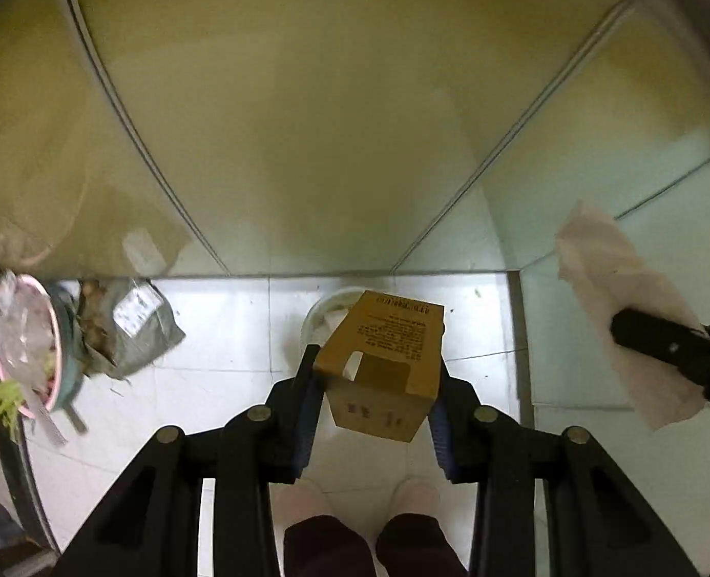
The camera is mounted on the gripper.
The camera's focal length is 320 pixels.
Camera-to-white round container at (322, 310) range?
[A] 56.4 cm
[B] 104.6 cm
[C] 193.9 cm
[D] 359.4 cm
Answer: A
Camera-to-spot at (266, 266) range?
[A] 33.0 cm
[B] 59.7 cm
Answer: B
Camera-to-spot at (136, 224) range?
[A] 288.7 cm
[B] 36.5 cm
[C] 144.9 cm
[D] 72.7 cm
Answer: B
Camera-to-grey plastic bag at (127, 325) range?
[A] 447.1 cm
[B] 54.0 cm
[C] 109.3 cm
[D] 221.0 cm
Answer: B
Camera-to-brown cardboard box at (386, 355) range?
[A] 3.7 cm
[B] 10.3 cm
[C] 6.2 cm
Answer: B
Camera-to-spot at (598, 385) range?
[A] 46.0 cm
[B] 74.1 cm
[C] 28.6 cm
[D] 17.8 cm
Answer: A
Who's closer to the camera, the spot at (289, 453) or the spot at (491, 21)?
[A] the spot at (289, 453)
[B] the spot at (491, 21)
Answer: A
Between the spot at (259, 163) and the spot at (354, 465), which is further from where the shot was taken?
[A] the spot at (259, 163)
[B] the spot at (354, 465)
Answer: B
